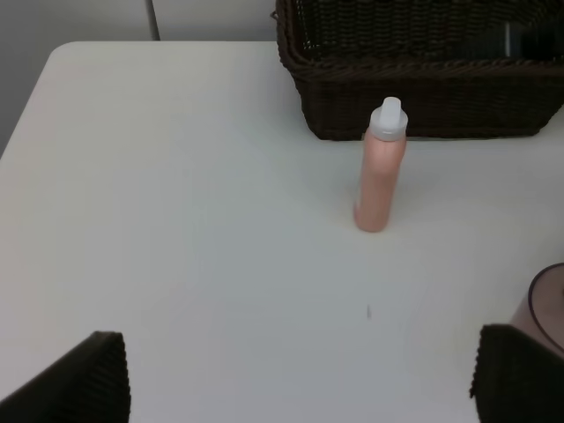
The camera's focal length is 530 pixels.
- Which way — right or left — should the gripper move to line up with the pink bottle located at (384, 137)?
= right
- Is the mauve cup sitting left or right of the pink bottle in the photo?
= right
- Image-space vertical direction needed to move the pink bottle onto the mauve cup: up or down?
= down
